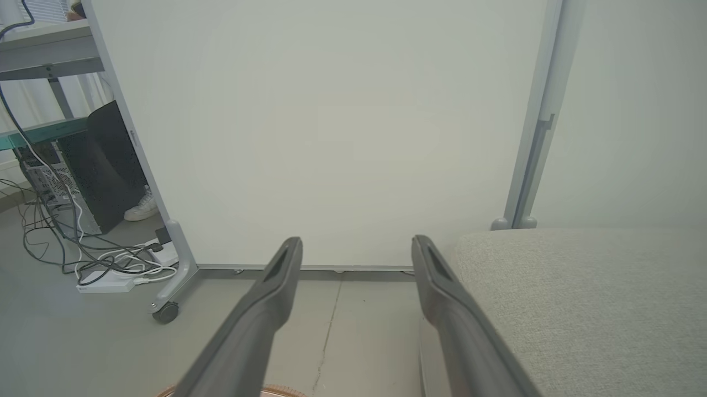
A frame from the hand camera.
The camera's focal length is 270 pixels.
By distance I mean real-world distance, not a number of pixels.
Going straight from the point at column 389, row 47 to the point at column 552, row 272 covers 50.1cm.
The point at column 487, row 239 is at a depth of 44.2cm.
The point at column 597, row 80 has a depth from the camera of 55.9cm.
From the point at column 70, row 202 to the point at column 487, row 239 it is 154.6cm.
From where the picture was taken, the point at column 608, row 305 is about 27.4cm away.
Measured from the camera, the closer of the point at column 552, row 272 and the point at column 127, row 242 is the point at column 552, row 272.
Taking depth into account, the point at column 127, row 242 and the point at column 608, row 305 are 153.9cm apart.
